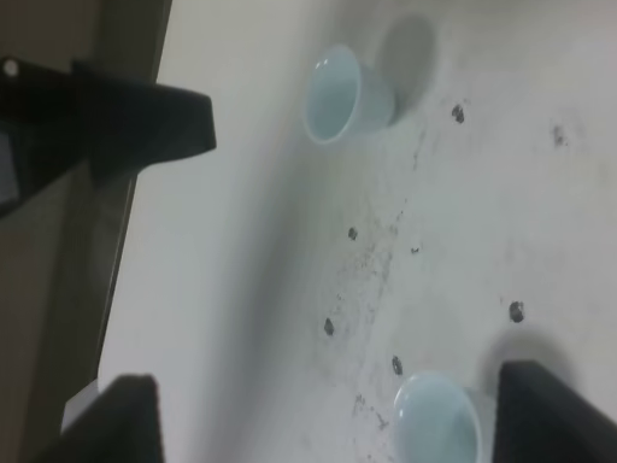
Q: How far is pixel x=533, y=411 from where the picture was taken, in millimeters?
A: 103 mm
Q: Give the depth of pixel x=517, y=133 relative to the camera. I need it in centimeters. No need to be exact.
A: 35 cm
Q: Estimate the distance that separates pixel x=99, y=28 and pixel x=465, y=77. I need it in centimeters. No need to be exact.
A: 126 cm
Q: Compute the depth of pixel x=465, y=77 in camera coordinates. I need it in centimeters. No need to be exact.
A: 39 cm
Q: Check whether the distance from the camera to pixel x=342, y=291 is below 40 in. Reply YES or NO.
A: YES
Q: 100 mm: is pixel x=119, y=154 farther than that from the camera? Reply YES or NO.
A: YES
